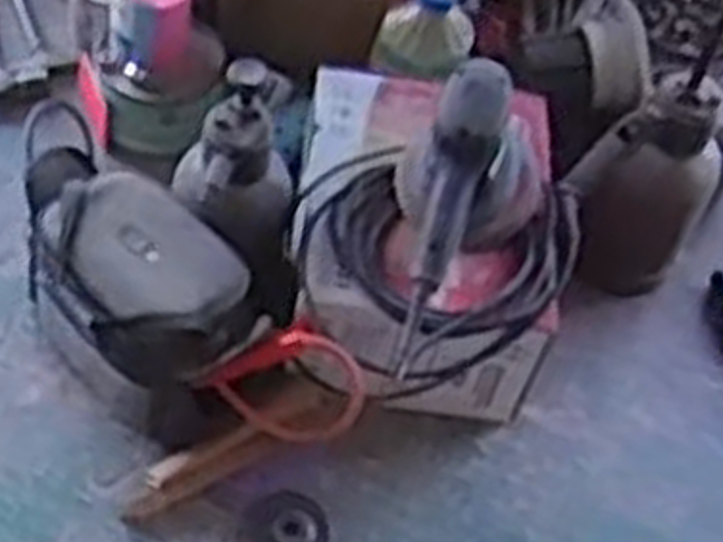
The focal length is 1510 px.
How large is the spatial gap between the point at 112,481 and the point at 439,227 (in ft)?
1.406

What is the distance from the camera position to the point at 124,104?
1716 mm

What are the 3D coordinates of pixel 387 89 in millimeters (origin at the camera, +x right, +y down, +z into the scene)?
(27, -194, 1626)

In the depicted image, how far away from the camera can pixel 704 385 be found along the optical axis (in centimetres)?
170.5

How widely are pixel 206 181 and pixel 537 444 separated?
0.458 meters

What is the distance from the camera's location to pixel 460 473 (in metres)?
1.589

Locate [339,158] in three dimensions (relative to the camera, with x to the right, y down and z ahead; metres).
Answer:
(-0.024, -0.118, 1.598)

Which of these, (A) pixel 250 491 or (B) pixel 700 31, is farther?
(B) pixel 700 31

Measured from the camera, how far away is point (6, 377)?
1.580 metres

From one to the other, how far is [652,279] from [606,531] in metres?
0.300

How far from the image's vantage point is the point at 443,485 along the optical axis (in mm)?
1580

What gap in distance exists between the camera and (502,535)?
1.568m

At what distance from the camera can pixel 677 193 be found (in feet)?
5.353

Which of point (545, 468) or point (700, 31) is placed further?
point (700, 31)

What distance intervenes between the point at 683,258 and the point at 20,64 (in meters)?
0.808

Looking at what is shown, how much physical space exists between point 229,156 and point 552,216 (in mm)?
338

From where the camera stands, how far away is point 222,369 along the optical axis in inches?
56.88

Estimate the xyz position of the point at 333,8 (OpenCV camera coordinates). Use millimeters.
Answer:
(-32, -300, 1727)

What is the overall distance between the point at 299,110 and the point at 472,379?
384 mm

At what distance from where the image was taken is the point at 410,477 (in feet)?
5.160
